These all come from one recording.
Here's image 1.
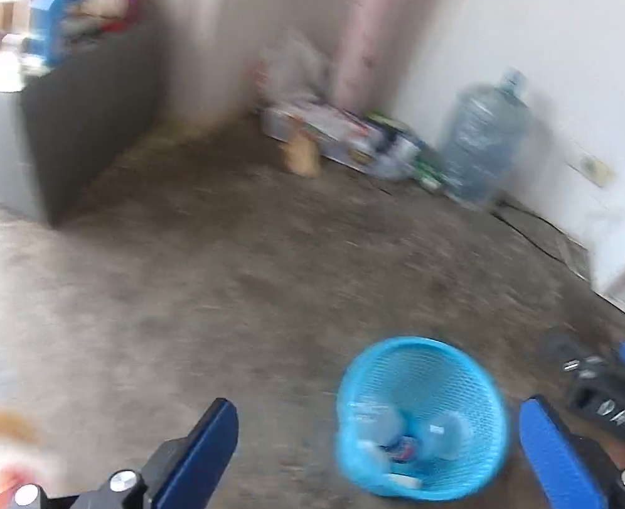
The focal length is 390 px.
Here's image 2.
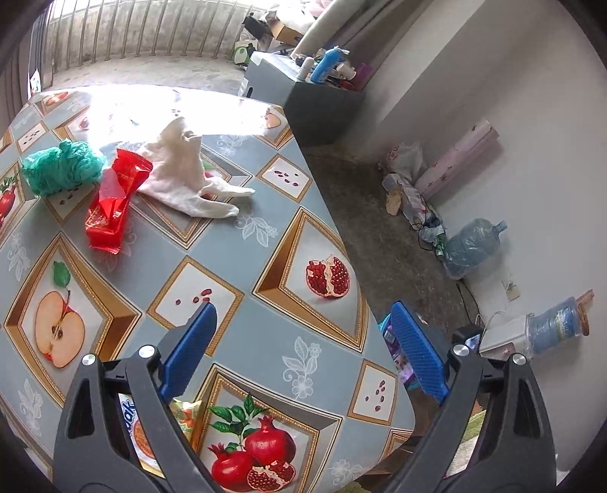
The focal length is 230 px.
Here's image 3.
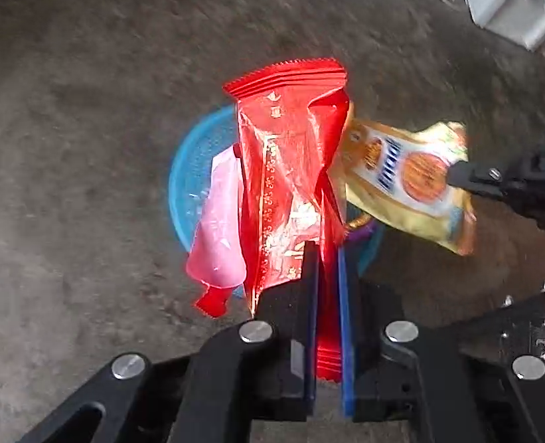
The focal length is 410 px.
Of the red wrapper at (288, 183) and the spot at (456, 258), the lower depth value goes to the red wrapper at (288, 183).
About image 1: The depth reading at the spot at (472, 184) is 1185 millimeters.
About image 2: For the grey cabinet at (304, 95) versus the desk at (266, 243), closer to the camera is the desk.
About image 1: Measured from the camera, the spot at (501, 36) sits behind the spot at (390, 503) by 477 millimeters.
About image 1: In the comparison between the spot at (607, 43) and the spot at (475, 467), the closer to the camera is the spot at (475, 467).
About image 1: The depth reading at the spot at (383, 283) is 930 millimeters.
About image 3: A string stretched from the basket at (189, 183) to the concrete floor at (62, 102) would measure 414 millimeters.
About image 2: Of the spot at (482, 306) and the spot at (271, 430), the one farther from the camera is the spot at (482, 306).
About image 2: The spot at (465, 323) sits 1135 millimeters from the camera.
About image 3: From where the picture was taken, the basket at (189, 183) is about 451 millimeters away.
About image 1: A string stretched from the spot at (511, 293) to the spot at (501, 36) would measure 879 millimeters.
